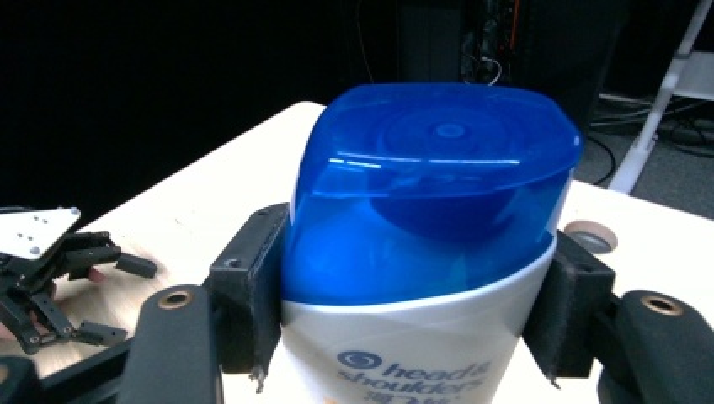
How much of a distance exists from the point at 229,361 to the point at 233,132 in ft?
3.97

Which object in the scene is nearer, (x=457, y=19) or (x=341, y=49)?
(x=457, y=19)

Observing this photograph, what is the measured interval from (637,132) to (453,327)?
6.223 feet

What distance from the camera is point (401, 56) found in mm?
1377

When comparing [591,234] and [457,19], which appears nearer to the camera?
[591,234]

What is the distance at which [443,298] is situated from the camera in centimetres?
6.5

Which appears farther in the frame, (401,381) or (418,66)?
(418,66)

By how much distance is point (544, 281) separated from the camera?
0.08m

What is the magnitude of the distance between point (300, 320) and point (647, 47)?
7.137 ft

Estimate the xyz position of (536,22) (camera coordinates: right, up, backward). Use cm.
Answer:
(73.0, 72.7, -147.4)

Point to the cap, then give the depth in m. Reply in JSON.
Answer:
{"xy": [433, 180], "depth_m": 0.058}

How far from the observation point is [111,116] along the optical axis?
0.93 m

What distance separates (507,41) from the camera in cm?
157.9

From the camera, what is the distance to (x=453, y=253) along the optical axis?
0.06m

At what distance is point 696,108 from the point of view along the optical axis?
143.7 cm

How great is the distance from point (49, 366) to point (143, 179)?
2.611ft

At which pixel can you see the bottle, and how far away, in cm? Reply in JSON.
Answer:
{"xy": [404, 335], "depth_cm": 6.9}

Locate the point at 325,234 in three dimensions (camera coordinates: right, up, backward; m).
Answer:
(-0.005, -0.006, -0.065)

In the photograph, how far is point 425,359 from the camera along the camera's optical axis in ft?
0.24
